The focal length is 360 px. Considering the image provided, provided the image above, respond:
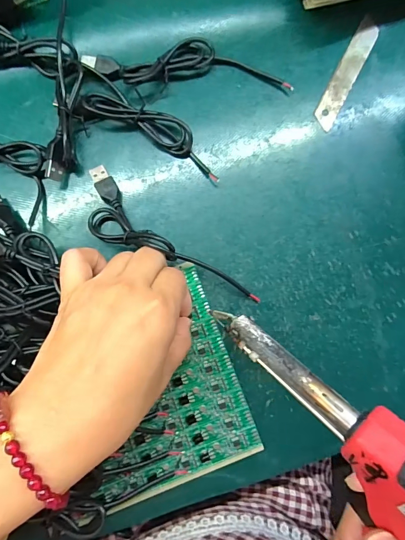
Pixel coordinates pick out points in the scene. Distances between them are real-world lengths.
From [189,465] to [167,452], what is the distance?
18 mm

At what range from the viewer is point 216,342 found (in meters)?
0.263

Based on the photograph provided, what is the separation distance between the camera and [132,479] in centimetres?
25.0

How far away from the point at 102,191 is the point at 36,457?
0.175 m

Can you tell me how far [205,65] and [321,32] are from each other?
3.90 inches

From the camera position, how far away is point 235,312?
0.880 feet

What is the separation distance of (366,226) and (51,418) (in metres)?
0.245

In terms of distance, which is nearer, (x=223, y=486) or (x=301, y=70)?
(x=223, y=486)

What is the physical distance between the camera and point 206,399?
0.846 ft

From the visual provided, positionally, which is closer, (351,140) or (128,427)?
(128,427)

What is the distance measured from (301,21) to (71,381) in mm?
313

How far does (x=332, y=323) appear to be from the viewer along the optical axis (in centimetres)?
26.8

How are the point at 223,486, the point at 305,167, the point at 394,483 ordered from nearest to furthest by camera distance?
the point at 394,483 < the point at 223,486 < the point at 305,167

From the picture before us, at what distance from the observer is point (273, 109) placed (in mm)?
283

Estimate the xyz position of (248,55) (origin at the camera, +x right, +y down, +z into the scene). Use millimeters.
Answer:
(37, -170, 288)

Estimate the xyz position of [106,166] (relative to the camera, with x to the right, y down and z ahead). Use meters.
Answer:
(-0.072, -0.078, 0.273)

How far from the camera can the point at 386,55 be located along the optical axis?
0.290m

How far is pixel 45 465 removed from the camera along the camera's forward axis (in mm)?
162

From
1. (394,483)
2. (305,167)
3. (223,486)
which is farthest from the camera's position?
(305,167)

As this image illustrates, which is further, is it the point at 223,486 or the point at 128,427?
the point at 223,486

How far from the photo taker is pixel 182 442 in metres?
0.254

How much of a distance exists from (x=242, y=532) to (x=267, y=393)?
0.151 m

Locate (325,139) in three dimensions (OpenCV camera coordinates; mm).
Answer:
(96, -101, 282)
